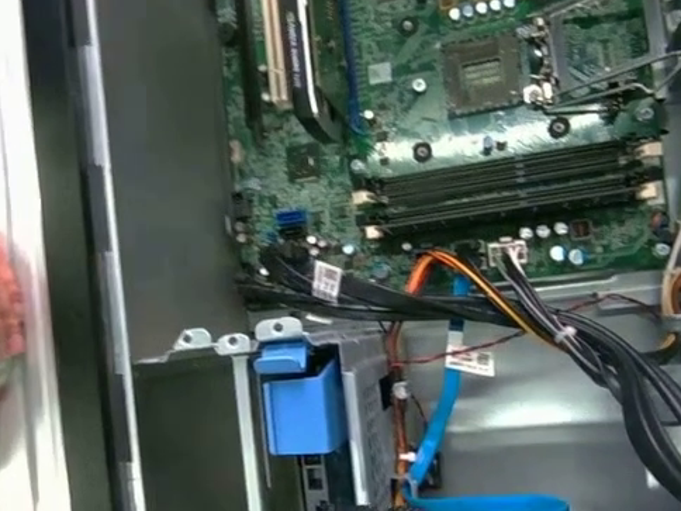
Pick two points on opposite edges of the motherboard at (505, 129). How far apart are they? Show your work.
Actual size ≈ 24.7 cm
Endpoints: (230, 129), (663, 129)
Size in the image = 663 - 230 = 433 px
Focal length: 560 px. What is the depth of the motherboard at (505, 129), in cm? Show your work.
Depth = focal length × actual size / size in the image = 560 × 24.7 / 433 = 31.9 cm
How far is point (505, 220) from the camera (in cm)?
30.2
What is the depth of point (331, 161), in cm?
33.5
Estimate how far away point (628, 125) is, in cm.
29.2
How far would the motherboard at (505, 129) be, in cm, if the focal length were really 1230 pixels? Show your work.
Depth = focal length × actual size / size in the image = 1230 × 24.7 / 433 = 70.2 cm
